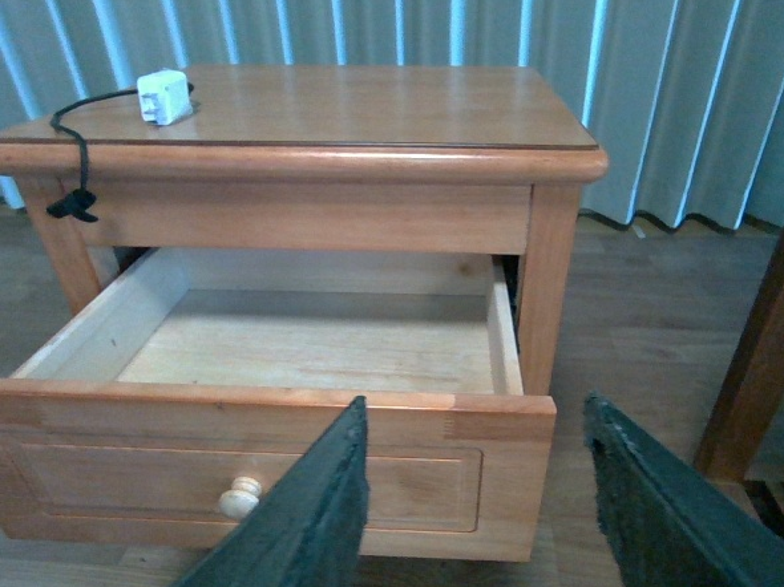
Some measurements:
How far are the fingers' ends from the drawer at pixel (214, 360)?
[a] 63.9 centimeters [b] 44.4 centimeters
b
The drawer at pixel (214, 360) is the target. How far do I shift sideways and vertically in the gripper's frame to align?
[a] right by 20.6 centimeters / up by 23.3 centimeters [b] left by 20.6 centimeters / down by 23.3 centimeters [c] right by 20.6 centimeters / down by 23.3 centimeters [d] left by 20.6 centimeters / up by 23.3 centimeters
b
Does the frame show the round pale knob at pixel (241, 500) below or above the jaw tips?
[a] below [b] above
a
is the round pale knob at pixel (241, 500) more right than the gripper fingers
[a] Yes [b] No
b
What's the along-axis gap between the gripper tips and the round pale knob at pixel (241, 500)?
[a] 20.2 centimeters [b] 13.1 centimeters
b
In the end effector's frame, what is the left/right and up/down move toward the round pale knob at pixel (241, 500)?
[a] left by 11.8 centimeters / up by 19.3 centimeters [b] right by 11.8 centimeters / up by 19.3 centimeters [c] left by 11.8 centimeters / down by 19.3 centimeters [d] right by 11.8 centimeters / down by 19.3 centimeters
c
